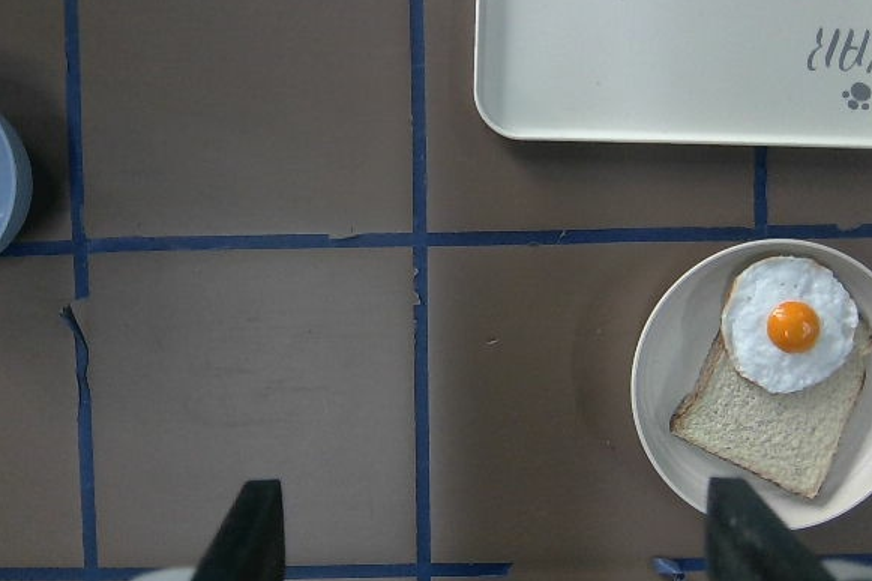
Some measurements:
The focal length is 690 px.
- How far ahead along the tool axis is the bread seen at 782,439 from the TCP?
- 0.308 meters
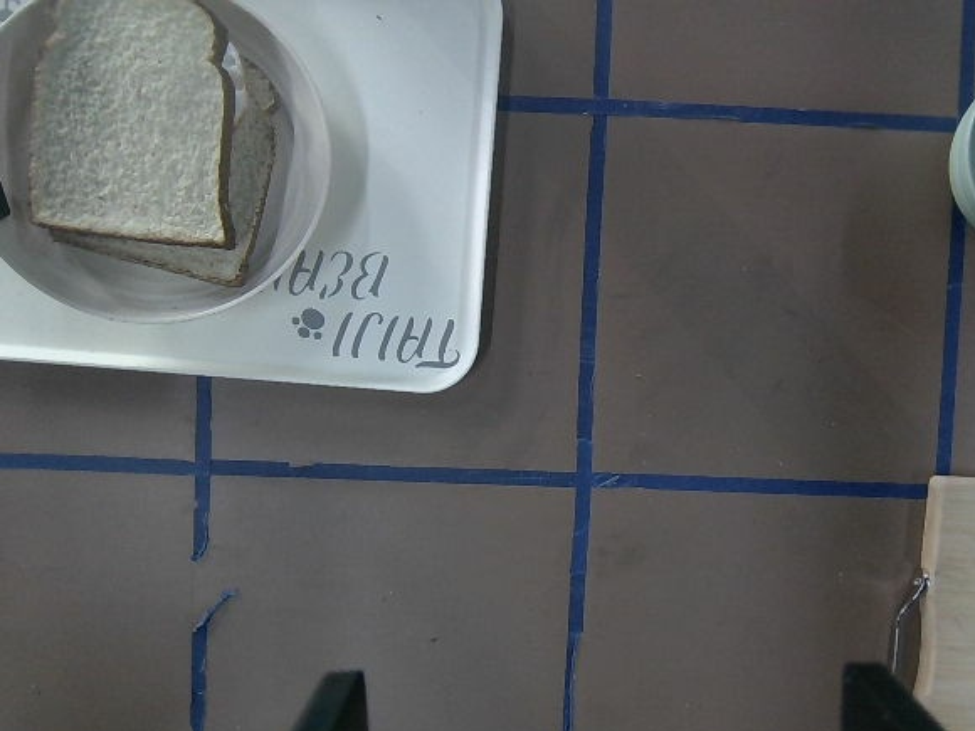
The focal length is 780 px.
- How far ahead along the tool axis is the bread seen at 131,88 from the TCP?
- 0.283 meters
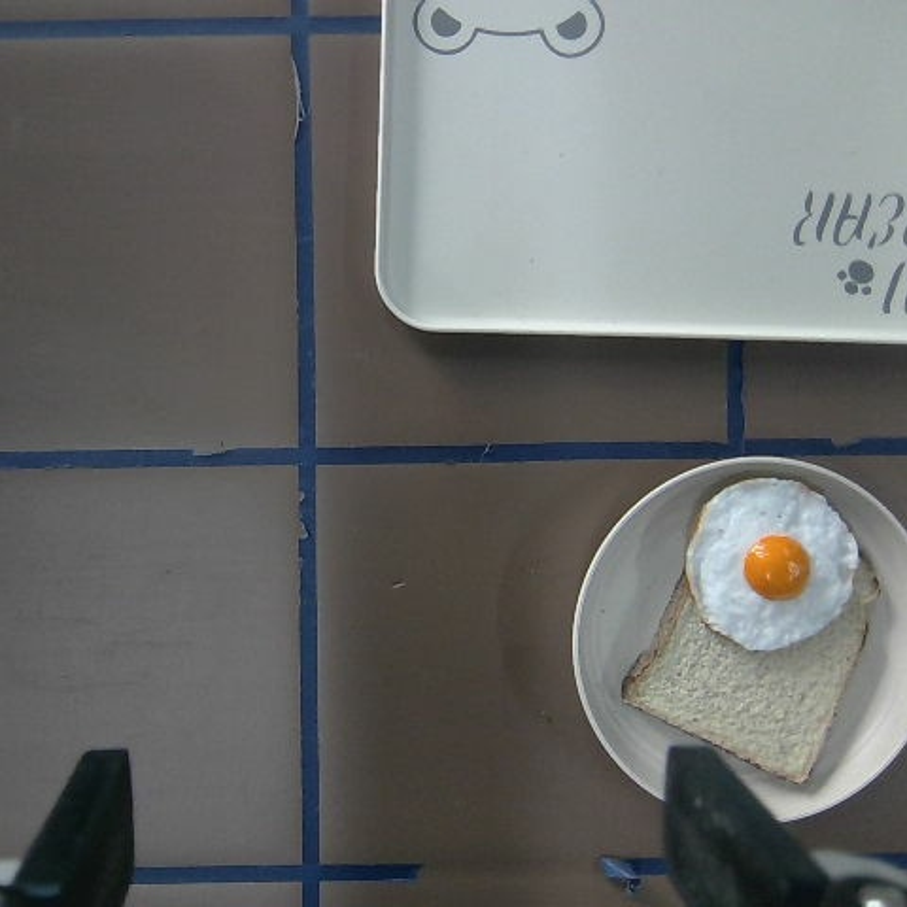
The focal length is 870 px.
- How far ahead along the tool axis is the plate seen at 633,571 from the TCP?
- 0.326 meters
